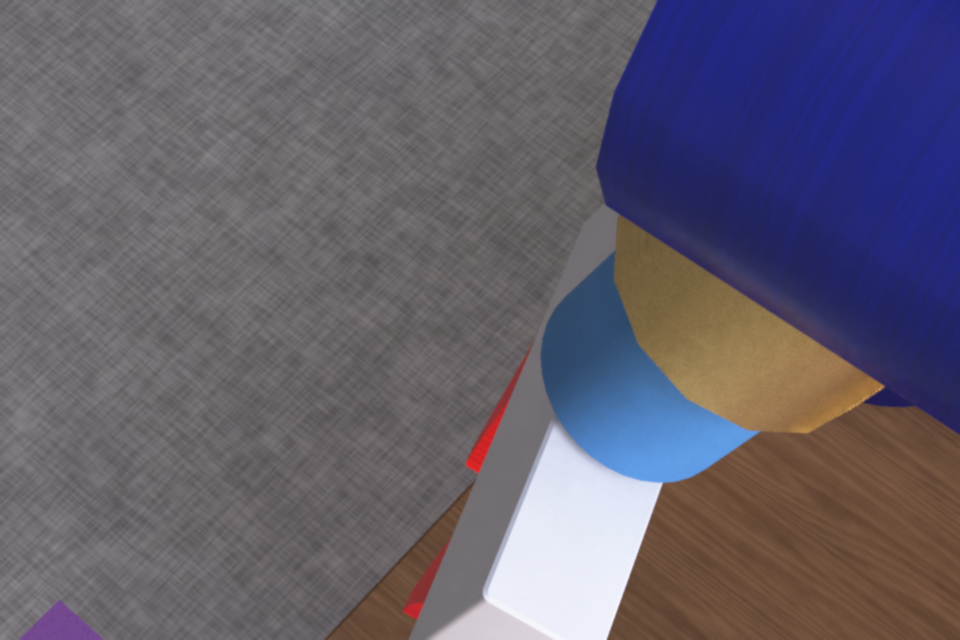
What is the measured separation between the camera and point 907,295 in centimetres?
36.9

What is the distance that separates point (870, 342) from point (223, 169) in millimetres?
1720

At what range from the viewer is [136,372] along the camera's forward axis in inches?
76.98

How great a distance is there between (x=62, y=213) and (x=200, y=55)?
228 mm

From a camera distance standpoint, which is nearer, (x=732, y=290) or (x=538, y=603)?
(x=732, y=290)

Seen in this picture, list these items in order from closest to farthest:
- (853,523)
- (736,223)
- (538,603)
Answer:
(736,223) < (538,603) < (853,523)

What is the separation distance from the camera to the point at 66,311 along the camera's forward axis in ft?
6.525

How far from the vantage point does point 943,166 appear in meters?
0.358

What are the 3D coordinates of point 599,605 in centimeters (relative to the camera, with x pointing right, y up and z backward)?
(2.8, -6.6, -47.6)

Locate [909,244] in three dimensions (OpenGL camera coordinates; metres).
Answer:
(0.076, 0.013, -0.364)

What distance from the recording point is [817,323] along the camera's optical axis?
0.393m

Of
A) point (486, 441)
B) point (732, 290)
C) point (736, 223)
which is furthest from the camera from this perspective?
point (486, 441)

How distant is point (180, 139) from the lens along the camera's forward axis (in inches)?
81.94

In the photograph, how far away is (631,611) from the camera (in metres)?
0.929

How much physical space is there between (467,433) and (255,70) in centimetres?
47.1

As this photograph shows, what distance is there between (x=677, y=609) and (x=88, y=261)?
1.200 meters

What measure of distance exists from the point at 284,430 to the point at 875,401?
1.026 m

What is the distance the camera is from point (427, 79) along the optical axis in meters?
2.110

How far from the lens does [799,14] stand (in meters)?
0.369

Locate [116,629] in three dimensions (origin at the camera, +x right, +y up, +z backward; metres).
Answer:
(-0.324, -0.276, -1.832)

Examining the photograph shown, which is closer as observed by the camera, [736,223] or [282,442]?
[736,223]

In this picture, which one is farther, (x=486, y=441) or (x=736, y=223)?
(x=486, y=441)

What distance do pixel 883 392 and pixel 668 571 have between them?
0.132 m
